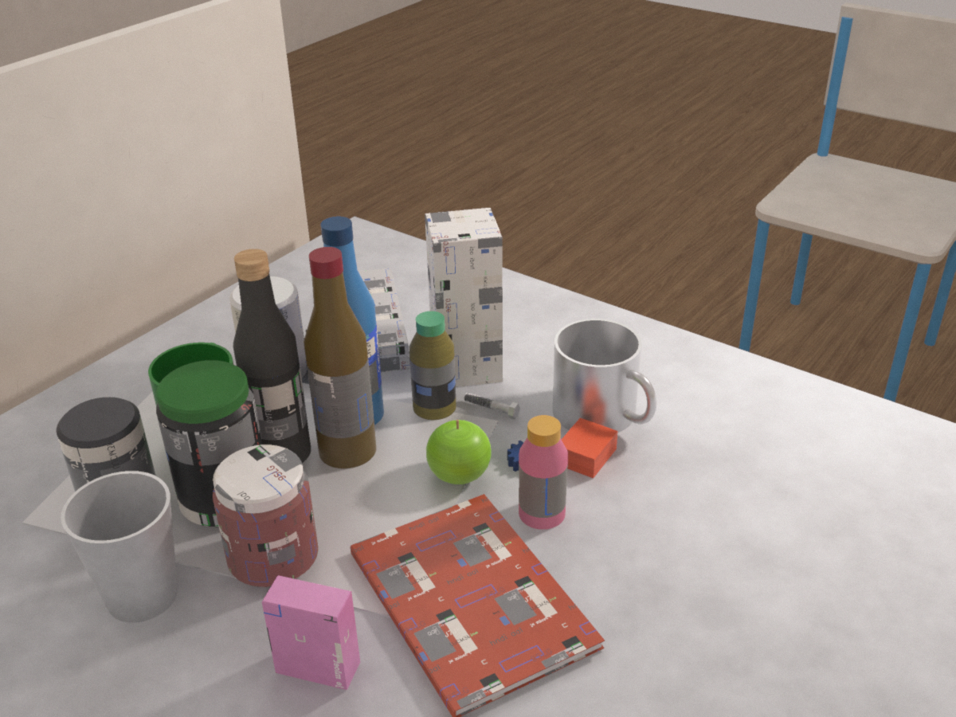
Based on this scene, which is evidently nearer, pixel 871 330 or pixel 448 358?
pixel 448 358

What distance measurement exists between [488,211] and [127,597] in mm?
533

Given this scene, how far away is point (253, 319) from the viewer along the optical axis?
96.3 cm

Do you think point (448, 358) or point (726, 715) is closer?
point (726, 715)

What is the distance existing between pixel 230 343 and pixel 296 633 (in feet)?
1.715

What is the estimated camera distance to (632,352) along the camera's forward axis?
43.43 inches

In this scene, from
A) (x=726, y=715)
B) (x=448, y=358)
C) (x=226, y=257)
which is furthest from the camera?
(x=226, y=257)

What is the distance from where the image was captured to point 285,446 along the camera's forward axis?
103.6cm

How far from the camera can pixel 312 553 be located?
0.930 metres

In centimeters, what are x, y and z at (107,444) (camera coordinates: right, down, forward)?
(-33.1, 7.7, 92.3)

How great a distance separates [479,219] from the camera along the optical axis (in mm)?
1101

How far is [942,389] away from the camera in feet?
8.683

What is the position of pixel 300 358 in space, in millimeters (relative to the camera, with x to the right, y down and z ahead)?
(-199, 0, 1163)

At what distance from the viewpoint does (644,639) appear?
0.868 metres

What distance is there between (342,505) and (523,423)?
221 mm

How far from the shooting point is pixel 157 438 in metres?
1.097

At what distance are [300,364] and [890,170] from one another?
2.010 meters
